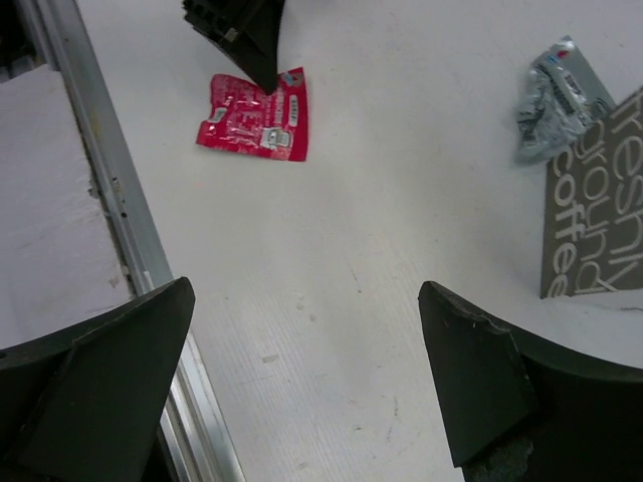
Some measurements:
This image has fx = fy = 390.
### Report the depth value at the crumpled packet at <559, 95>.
13.9 inches

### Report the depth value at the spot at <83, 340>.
3.4 inches

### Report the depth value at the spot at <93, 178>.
15.6 inches

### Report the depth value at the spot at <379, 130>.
15.0 inches

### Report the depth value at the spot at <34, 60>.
17.1 inches

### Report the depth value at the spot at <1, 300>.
15.0 inches

